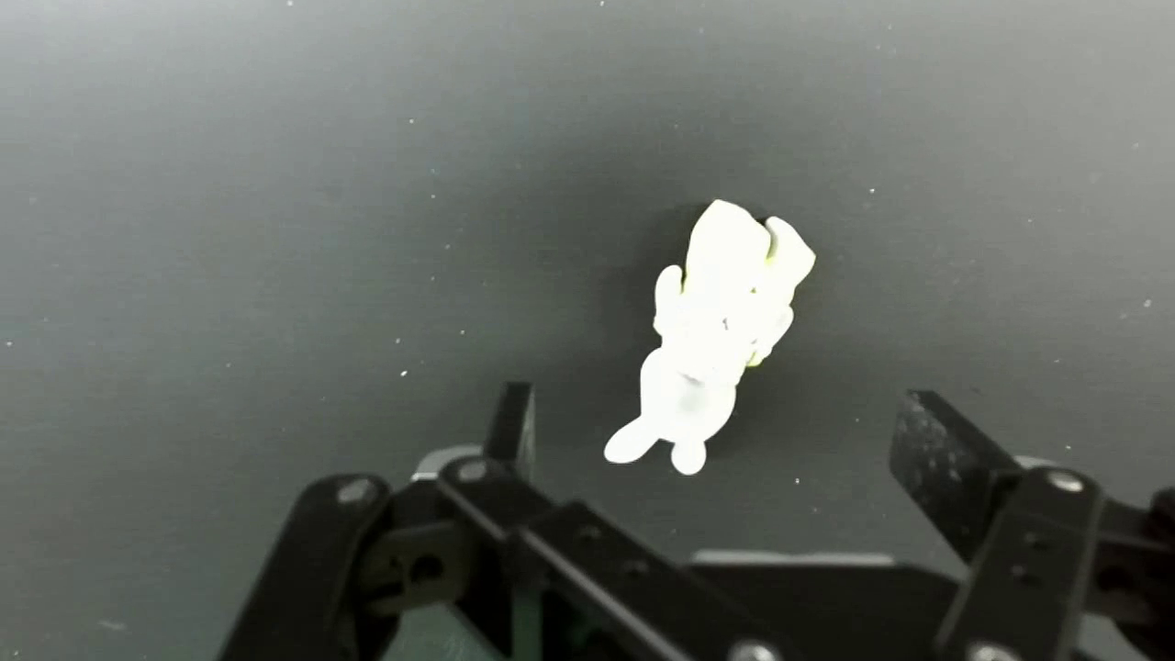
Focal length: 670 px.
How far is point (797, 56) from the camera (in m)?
0.207
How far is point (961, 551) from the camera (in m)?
0.134
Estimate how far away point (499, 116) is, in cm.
21.5
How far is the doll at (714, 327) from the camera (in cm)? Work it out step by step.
Real size ≈ 8.1 cm
Edges: (671, 444), (755, 219)
Size in the image = √((755 − 671)² + (444 − 219)²) = 240 px
Distance = focal length × real size / size in the image = 670 × 8.1 / 240 = 22.6 cm
